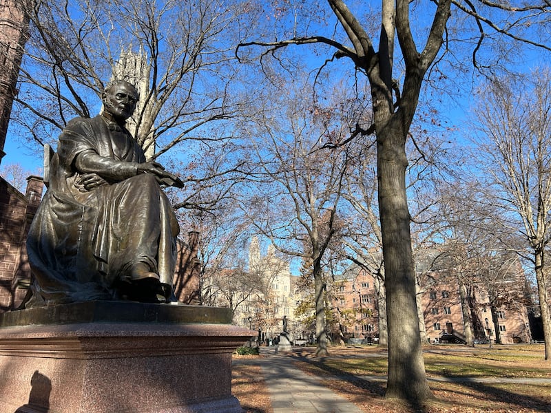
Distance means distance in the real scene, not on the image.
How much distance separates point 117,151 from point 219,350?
2165mm

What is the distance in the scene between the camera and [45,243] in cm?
314

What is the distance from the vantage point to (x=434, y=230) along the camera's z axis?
70.6 feet

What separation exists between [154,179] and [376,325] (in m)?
61.2

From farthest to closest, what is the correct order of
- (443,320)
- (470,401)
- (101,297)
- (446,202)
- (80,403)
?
1. (443,320)
2. (446,202)
3. (470,401)
4. (101,297)
5. (80,403)

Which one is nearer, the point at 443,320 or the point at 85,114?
the point at 85,114

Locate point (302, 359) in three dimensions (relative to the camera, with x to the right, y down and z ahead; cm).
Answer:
(118, 666, 1666)

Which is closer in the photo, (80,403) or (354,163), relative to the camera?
(80,403)

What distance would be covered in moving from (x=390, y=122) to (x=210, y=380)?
6.67 m

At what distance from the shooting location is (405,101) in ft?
26.1

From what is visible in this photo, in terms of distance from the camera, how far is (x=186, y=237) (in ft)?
100

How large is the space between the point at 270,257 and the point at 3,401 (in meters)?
39.7

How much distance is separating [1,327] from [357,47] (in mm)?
8749

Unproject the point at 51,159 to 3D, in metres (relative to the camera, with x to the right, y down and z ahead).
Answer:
(-2.18, -0.46, 3.73)

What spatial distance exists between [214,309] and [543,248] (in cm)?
1780

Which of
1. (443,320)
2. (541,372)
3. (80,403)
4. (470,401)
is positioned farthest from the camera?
(443,320)

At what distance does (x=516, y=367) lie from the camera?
1270 centimetres

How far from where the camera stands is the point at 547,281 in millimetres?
30297

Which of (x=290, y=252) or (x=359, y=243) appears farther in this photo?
(x=359, y=243)

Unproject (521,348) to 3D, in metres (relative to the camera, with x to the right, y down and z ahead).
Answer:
(18.07, 10.44, 28.14)

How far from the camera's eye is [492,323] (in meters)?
55.9

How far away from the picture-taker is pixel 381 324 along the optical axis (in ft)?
86.6

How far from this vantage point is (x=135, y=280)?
8.72 ft
